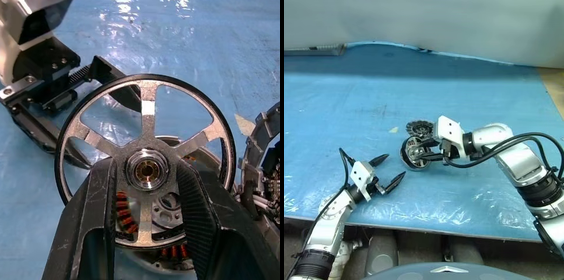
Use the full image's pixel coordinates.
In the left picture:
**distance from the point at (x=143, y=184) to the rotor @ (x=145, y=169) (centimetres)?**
0.7 centimetres.

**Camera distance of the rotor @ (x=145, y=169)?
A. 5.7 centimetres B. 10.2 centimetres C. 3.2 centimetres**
B

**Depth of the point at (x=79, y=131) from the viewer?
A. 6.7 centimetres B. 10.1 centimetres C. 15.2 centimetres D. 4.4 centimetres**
B

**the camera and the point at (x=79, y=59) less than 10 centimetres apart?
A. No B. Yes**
A

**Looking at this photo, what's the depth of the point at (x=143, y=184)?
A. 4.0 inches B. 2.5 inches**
A

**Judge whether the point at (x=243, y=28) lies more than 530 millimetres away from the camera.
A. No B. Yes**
A

